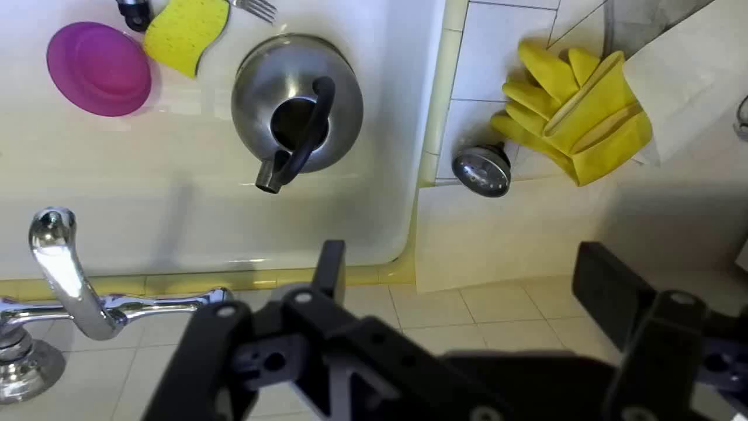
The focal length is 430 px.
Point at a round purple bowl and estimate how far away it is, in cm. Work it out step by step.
Position in the image: (99, 70)
Endpoints: (80, 107), (118, 30)
Apparent size = √((118 − 80)² + (107 − 30)²) = 86 px
Real size ≈ 12.1 cm
Depth = focal length × real size / apparent size = 430 × 12.1 / 86 = 60.5 cm
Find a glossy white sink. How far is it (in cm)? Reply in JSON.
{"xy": [374, 204], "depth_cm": 70.6}
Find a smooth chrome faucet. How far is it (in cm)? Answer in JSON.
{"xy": [64, 280], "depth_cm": 34.7}
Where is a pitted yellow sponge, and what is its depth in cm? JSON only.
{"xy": [184, 35], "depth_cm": 57.7}
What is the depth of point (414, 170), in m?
0.597
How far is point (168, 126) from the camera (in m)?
0.646
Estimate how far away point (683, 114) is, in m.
0.514
